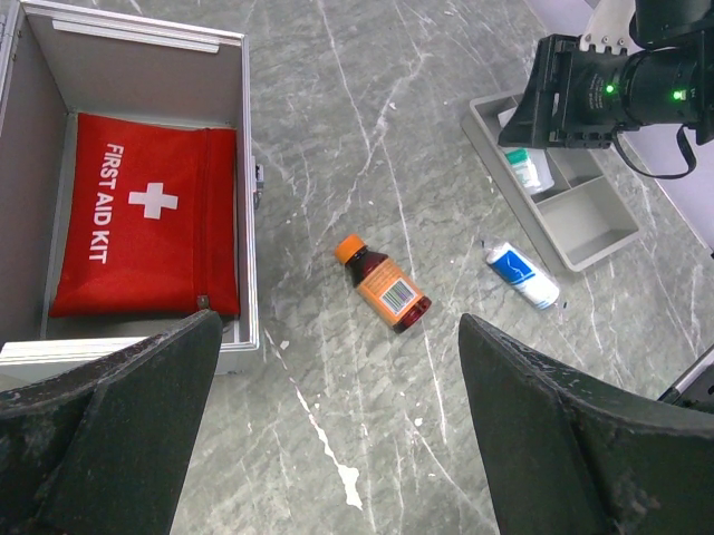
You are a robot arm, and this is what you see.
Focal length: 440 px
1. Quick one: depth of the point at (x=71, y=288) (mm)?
320 millimeters
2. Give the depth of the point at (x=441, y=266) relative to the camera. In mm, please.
467 millimeters
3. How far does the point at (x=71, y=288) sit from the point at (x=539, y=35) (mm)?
712 millimeters
